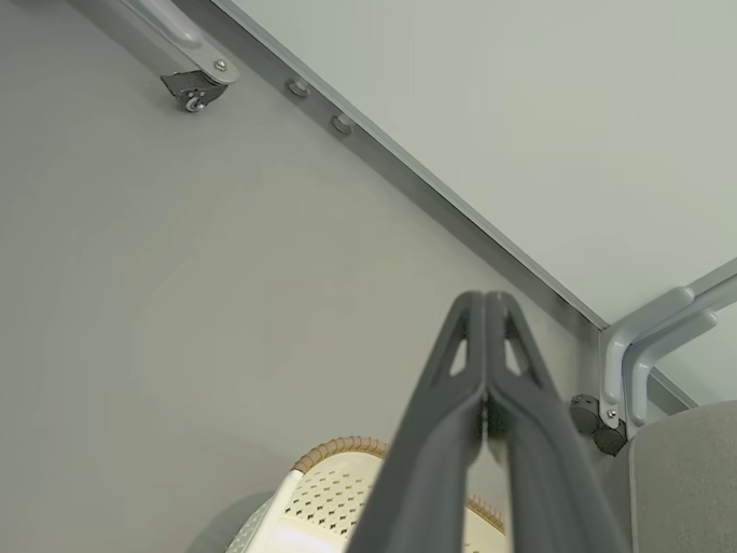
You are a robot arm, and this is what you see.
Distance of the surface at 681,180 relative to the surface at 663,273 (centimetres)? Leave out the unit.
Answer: 17.2
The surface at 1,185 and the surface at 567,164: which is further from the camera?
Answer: surface at 567,164
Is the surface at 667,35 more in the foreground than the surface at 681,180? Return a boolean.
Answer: true
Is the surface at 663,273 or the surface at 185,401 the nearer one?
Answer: surface at 185,401
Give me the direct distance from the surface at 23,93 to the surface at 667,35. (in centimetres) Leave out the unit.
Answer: 73.6
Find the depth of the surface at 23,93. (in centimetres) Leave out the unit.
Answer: 62.6
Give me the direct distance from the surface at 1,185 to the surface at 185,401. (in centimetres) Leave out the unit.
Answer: 27.1
